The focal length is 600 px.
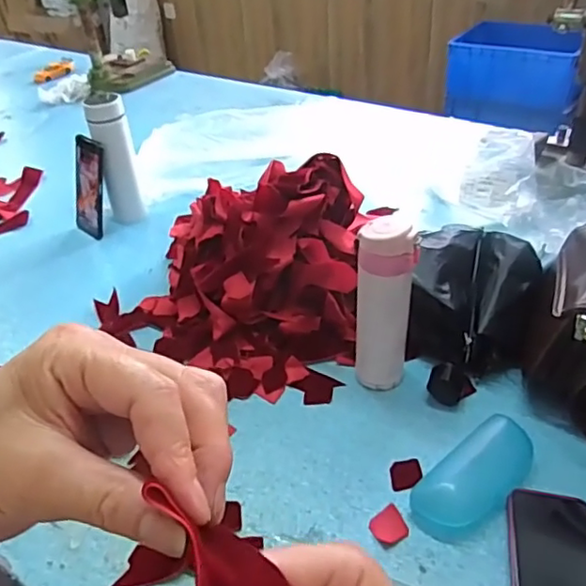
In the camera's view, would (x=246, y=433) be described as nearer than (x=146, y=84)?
Yes

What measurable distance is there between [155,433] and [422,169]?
1.075 m

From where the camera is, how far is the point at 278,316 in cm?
78.5

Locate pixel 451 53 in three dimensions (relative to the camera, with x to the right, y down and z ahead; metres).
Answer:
(0.705, -1.069, 2.650)

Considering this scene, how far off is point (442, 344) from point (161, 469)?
0.582 meters

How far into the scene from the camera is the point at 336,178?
0.801 m

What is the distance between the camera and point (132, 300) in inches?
35.51

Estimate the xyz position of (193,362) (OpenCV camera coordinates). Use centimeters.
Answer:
(-13.0, 9.0, 77.8)

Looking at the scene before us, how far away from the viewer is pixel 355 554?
24.7cm

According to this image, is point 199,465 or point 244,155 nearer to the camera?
point 199,465

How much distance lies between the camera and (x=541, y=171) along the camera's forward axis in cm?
105.3

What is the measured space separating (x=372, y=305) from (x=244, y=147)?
0.724 m

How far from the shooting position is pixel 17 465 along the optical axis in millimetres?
202

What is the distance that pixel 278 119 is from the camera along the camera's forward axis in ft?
4.331

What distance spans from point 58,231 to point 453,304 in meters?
0.748

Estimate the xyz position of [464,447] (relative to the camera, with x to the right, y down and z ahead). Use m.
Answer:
(0.179, 0.161, 0.621)

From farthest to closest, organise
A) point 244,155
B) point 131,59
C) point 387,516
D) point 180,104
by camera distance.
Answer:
point 131,59 → point 180,104 → point 244,155 → point 387,516

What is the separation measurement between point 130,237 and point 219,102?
2.214 ft

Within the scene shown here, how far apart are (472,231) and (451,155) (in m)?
0.451

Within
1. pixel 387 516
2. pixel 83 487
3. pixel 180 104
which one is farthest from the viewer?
pixel 180 104

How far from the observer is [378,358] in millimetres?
707

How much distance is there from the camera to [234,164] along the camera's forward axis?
4.068 feet

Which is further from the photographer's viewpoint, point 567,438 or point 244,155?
point 244,155
